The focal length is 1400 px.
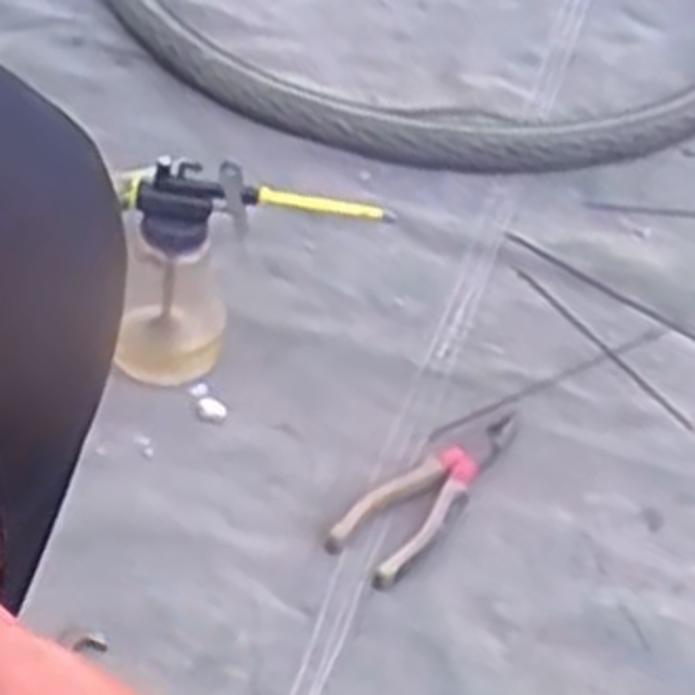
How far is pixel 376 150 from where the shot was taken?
3.529 ft

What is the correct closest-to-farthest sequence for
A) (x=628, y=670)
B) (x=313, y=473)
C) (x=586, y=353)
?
(x=628, y=670) < (x=313, y=473) < (x=586, y=353)

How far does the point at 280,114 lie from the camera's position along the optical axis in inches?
43.40

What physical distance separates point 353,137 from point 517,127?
13.6 centimetres

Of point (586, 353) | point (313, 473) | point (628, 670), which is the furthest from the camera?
point (586, 353)

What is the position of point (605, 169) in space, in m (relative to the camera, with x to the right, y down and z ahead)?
(0.200, -0.137, 1.107)

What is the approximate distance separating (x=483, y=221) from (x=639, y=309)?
0.132 meters

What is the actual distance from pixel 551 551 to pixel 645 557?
57mm

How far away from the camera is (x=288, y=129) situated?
3.577 feet

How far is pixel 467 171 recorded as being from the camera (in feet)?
3.495

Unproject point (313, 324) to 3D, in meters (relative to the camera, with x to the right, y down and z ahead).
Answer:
(-0.023, -0.015, 0.962)

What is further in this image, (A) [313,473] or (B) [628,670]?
(A) [313,473]

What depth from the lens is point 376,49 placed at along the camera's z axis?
3.936 ft

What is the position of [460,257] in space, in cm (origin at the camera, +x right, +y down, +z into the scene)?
(8.2, -6.5, 102.8)

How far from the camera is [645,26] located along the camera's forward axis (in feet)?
4.078

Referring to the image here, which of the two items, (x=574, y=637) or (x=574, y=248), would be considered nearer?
(x=574, y=637)

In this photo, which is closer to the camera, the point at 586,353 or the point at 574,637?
the point at 574,637

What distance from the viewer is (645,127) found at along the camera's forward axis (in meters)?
1.120

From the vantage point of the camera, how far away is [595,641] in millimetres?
805

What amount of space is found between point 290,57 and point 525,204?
0.251 metres

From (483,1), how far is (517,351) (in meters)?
0.410

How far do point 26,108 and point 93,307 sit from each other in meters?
0.060

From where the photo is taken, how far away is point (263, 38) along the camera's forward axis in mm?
1199
